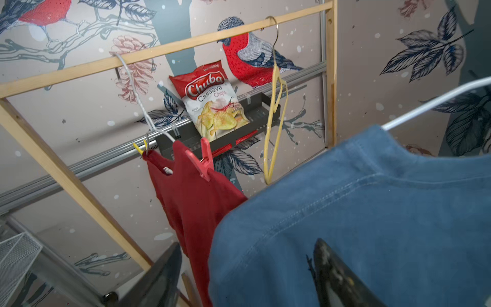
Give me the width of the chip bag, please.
~0.162 metres
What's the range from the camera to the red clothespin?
~0.204 metres
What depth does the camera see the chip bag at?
~0.524 metres
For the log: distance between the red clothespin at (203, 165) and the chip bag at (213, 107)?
~0.352 metres
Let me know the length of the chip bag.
~0.231 metres
